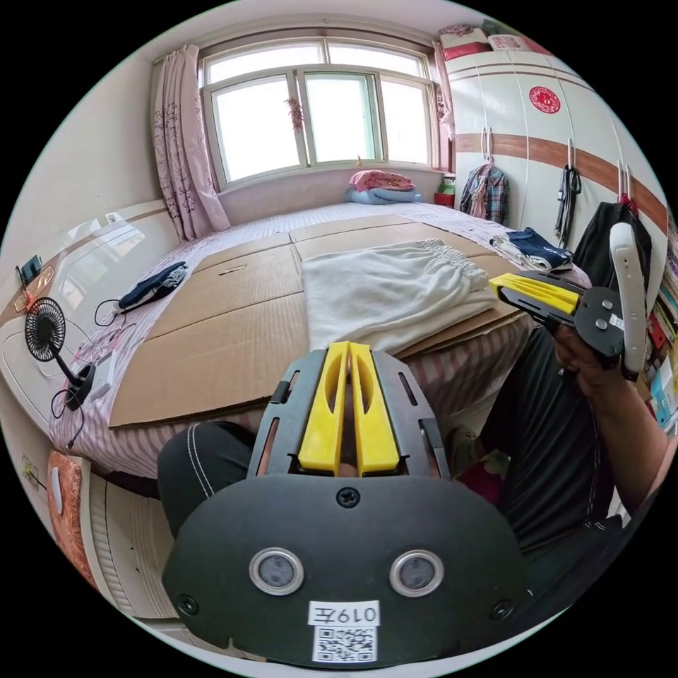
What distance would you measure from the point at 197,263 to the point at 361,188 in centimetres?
174.4

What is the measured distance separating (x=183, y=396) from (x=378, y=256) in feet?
1.91

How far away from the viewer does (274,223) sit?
5.012 feet

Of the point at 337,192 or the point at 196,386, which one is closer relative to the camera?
the point at 196,386

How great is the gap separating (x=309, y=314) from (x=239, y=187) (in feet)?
7.99

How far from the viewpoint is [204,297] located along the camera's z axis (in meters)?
0.58

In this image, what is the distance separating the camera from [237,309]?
19.37 inches

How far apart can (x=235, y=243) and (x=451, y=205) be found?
281.7 cm

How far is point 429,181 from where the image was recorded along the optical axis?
2.19 meters

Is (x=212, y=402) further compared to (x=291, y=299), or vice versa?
(x=291, y=299)

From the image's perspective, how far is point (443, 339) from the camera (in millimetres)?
354

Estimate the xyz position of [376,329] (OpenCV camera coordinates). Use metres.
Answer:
(0.061, -0.023, 0.346)

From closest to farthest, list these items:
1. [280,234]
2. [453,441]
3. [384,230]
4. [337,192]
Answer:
[453,441]
[384,230]
[280,234]
[337,192]

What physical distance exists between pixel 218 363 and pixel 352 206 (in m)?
2.04

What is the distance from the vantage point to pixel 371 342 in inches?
13.21

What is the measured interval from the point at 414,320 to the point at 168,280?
1.07 meters

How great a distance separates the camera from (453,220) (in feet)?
3.79

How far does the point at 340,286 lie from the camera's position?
426 millimetres

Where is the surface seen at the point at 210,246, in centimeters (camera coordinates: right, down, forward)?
(-104.6, -76.2, 127.4)

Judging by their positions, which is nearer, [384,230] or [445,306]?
[445,306]

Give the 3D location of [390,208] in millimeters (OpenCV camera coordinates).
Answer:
(443, -1213, 1538)

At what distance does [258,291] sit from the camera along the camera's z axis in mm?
550

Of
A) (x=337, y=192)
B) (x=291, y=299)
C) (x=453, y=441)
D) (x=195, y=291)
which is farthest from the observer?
(x=337, y=192)
